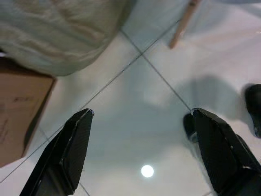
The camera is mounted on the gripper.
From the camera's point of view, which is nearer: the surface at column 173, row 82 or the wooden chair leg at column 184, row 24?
The wooden chair leg at column 184, row 24.
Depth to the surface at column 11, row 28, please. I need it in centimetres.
43.0 cm.
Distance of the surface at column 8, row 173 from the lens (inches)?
33.1 in.
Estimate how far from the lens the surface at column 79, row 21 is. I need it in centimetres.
44.6 cm.
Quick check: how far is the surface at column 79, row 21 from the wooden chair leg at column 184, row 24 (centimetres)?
31.6 cm.
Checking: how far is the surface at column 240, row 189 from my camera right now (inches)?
2.7 in.
